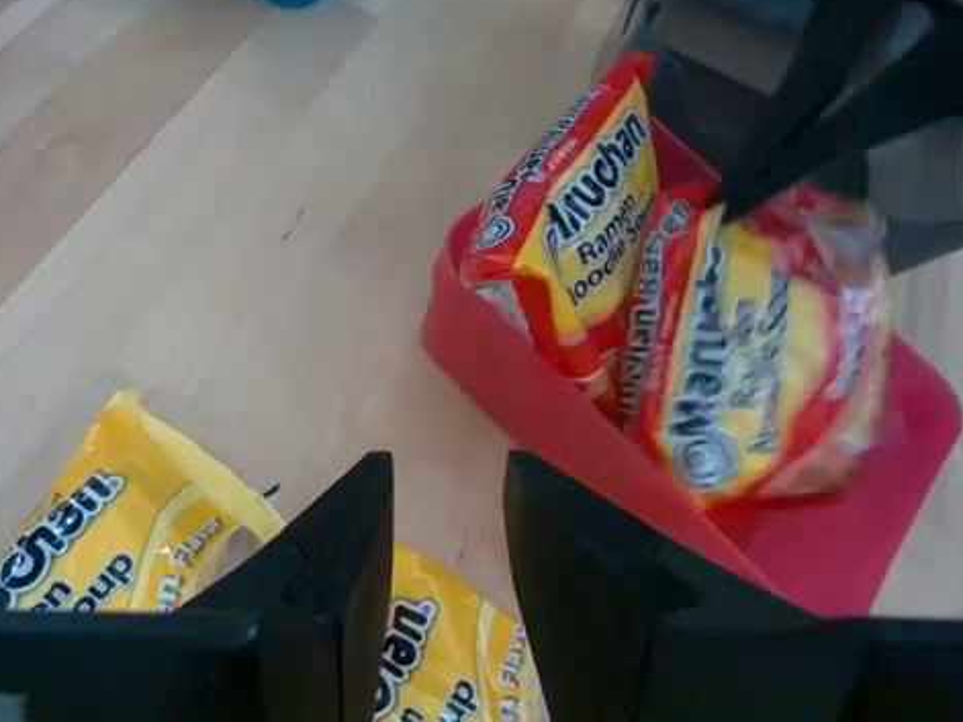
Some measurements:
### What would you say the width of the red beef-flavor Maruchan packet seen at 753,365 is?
I'd estimate 0.087 m.

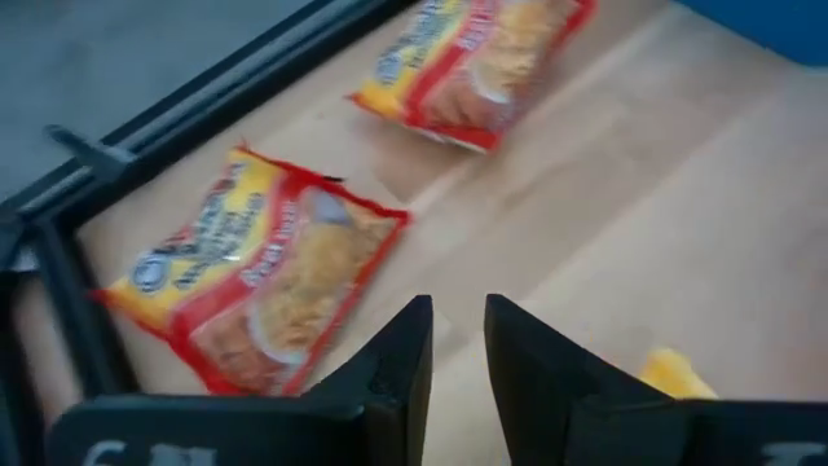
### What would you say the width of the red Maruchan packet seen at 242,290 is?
I'd estimate 0.102 m.

